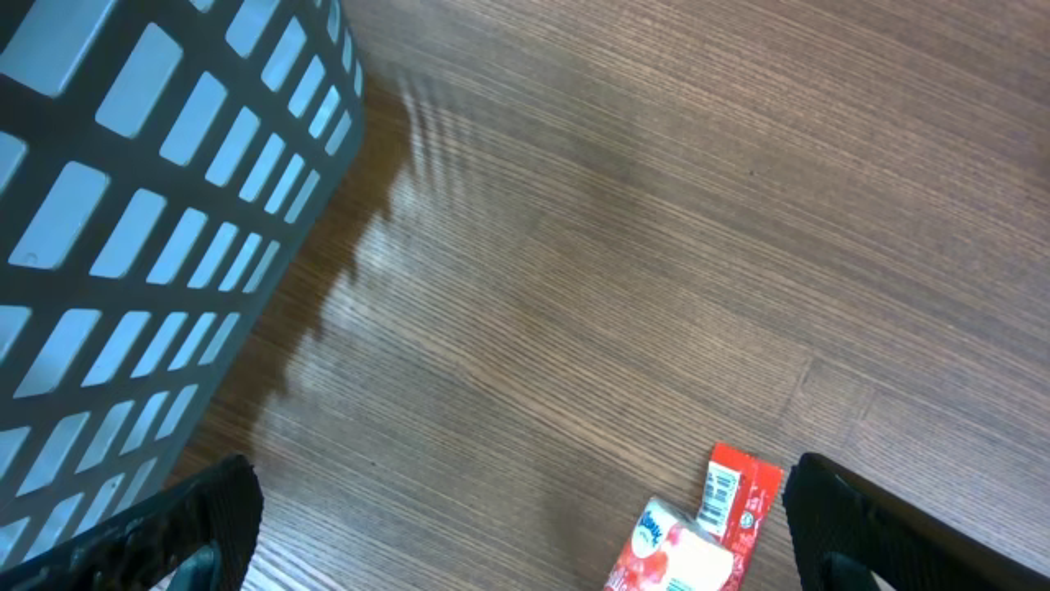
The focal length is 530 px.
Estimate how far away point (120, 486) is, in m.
0.217
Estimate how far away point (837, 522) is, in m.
0.080
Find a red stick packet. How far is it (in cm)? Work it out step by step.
Location: (742, 490)
Edge pixels: (701, 508), (759, 531)
Size in pixels = sqrt((759 - 701)^2 + (531 - 508)^2) = 62 px
True size ≈ 3.1 cm
Depth = focal length * true size / size in pixels = 530 * 3.1 / 62 = 26.5 cm
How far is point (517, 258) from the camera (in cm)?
28.9
